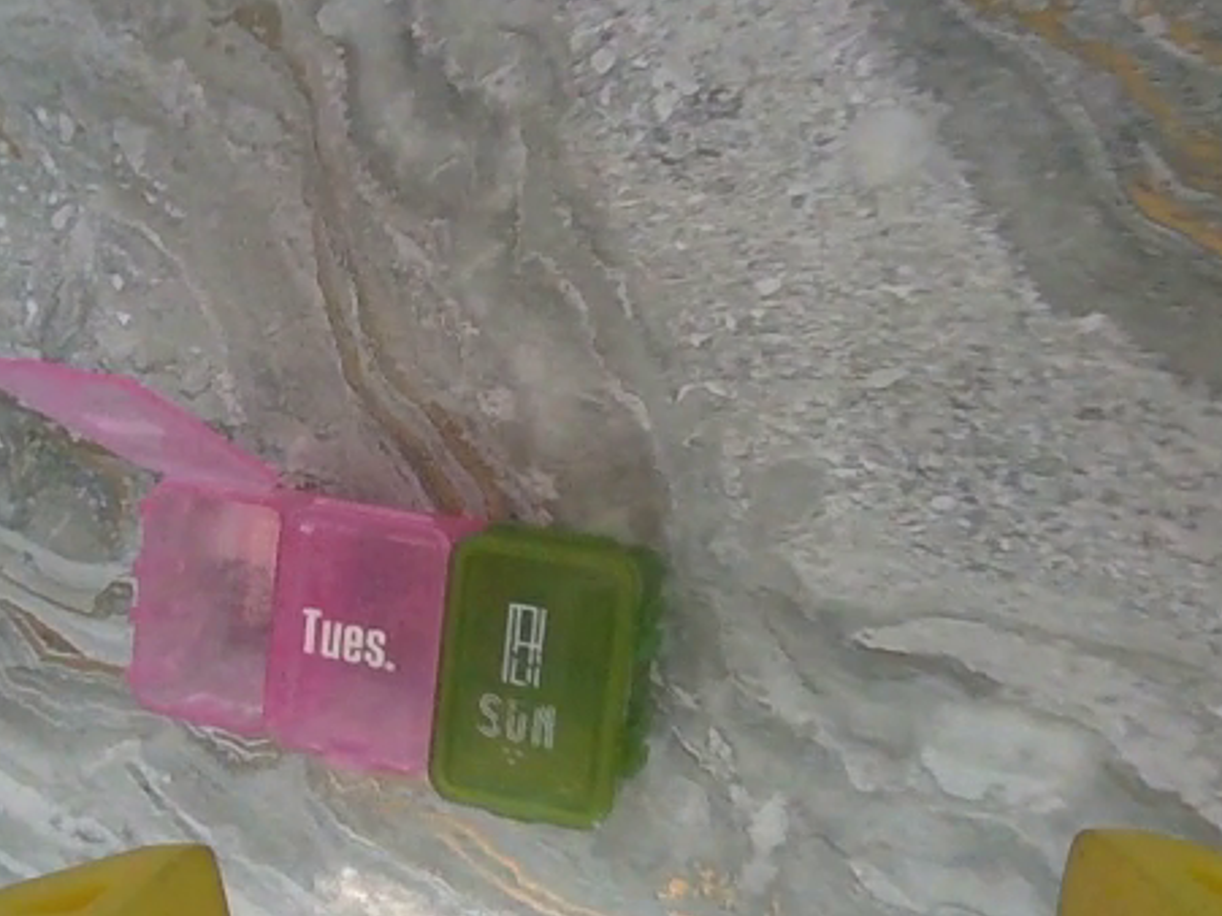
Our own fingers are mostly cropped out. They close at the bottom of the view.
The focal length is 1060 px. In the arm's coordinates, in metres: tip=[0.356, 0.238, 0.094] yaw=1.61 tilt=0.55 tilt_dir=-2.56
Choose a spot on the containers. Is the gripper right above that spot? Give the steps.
Containers: pixel (396, 635)
Where the gripper would land: (786, 722)
Error right in the image ~ -0.054 m
Error up in the image ~ 0.016 m
Image right, in the arm's axes = (cos(yaw), sin(yaw)) = (cos(1.61), sin(1.61)) = (-0.039, 0.999)
Image up, in the arm's axes = (-sin(yaw), cos(yaw)) = (-0.999, -0.039)
Move = error right * image right + error up * image up = -0.054 * (-0.039, 0.999) + 0.016 * (-0.999, -0.039) = (-0.014, -0.055) m
Goal = tip + move = (0.356, 0.238) + (-0.014, -0.055) = (0.342, 0.183) m
Length of the move = sqrt((-0.014)**2 + (-0.055)**2) = 0.057 m
Lined up (within 0.02 m)? 0.057 >= 0.02, so no
